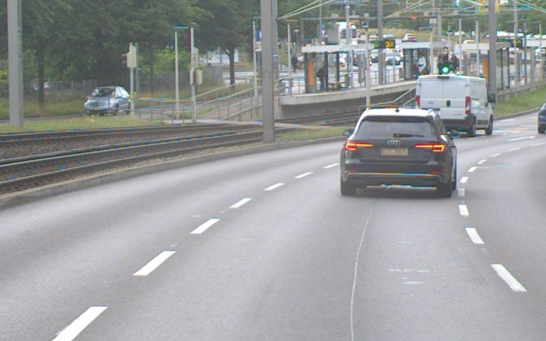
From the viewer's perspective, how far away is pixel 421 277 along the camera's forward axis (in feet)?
62.6

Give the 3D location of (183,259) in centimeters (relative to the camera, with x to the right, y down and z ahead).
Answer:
(-85, 84, 2114)

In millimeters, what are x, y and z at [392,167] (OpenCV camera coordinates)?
(1840, -45, 33919)

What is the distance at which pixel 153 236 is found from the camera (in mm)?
23934

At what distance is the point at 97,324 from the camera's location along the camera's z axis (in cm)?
1501

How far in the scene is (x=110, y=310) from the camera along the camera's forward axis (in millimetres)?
16066

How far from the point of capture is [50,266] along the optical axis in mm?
19833

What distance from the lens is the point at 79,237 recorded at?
23694 mm

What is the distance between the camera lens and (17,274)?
19.1 m

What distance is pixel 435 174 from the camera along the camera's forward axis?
111ft

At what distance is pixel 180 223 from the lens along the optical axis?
26.6 metres
